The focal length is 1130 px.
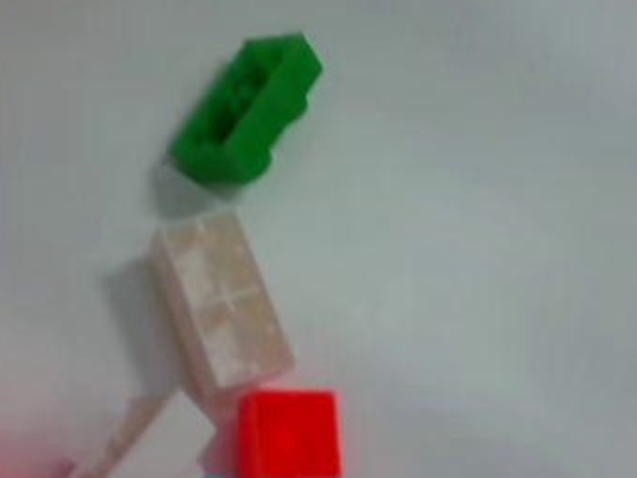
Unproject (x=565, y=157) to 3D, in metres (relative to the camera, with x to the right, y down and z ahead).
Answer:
(0.053, -0.018, 0.250)

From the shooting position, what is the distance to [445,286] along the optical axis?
9.00 inches

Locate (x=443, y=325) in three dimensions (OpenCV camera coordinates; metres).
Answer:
(0.025, 0.017, 0.225)

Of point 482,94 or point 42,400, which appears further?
point 482,94

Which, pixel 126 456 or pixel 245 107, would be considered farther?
pixel 245 107

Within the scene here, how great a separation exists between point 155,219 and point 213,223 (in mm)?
13

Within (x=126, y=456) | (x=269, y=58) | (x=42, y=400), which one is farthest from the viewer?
(x=269, y=58)

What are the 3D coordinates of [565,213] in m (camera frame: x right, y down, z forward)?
(0.052, -0.005, 0.244)

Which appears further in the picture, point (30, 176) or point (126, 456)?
point (30, 176)

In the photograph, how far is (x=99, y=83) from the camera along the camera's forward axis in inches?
8.62

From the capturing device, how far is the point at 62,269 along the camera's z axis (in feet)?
0.667

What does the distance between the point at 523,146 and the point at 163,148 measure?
0.079m

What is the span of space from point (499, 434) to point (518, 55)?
0.087m

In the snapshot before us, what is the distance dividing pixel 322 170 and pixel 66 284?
0.188 ft

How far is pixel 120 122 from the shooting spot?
0.218m

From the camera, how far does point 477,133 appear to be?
245 millimetres

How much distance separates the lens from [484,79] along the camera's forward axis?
0.821ft

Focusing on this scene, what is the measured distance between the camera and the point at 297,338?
21.4 centimetres

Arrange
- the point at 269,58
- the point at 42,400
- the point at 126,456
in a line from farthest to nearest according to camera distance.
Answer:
the point at 269,58
the point at 42,400
the point at 126,456

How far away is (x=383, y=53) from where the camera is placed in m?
0.244

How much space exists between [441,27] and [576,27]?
3.4cm

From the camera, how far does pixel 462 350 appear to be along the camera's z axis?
8.84 inches

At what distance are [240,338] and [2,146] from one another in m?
0.057
